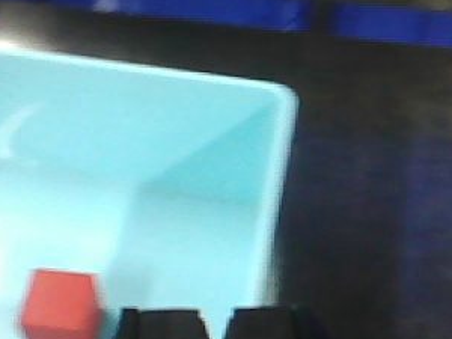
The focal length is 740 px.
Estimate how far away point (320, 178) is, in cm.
50.1
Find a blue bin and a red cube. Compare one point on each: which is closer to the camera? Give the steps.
Blue bin: pixel (128, 174), depth ≈ 47.7 cm
Red cube: pixel (61, 312), depth ≈ 37.9 cm
Comparison: 37.9 < 47.7
Answer: red cube
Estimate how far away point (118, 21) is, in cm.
61.5
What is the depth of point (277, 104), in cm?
40.7
